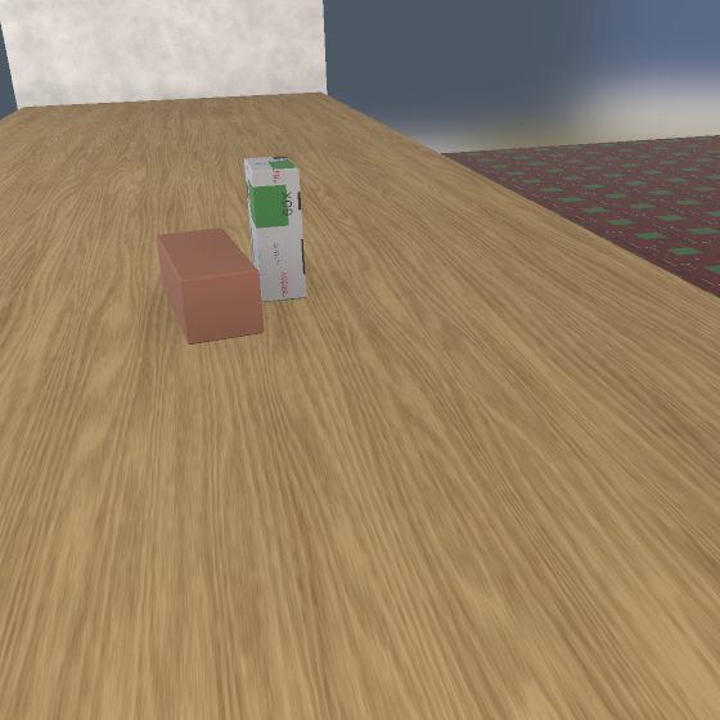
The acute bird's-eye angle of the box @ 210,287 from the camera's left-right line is 69 degrees.
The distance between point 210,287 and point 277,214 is 65 mm.
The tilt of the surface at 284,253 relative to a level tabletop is 90 degrees.
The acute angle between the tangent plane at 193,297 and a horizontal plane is 90 degrees.
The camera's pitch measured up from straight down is 66 degrees.
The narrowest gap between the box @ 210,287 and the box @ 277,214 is 10 mm.
